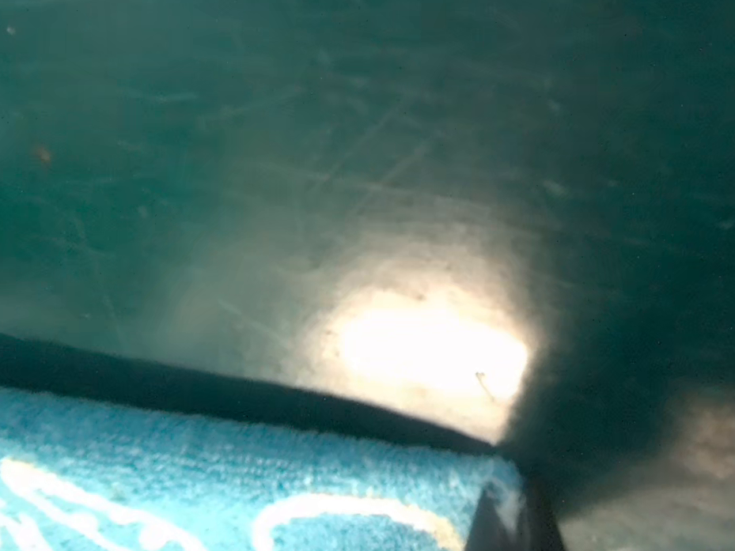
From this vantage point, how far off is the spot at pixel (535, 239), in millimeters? 71 millimeters
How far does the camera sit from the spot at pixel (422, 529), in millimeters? 96 millimeters
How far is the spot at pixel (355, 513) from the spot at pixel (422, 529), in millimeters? 12 millimeters
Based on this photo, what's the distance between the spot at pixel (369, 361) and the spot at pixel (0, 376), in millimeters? 104 millimeters
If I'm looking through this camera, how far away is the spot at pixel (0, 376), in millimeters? 156 millimeters
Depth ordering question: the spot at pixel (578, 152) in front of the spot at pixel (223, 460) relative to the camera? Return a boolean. true
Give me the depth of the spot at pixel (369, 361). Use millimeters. 97 millimeters
